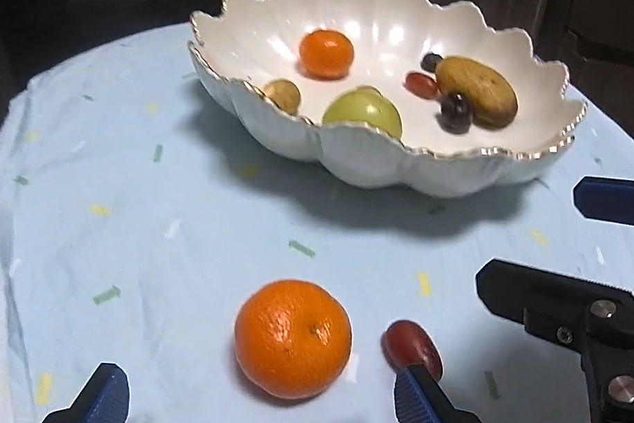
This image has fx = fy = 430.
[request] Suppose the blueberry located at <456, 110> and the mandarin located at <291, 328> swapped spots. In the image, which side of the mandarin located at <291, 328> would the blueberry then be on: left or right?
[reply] left
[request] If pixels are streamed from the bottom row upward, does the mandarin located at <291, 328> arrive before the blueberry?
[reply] yes
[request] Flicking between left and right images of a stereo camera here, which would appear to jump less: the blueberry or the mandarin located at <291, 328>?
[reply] the blueberry
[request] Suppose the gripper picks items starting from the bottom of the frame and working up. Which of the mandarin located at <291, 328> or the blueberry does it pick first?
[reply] the mandarin
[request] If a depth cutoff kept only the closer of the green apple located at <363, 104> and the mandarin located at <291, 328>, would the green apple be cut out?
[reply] yes
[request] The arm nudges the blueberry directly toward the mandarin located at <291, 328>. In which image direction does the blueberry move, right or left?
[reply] left
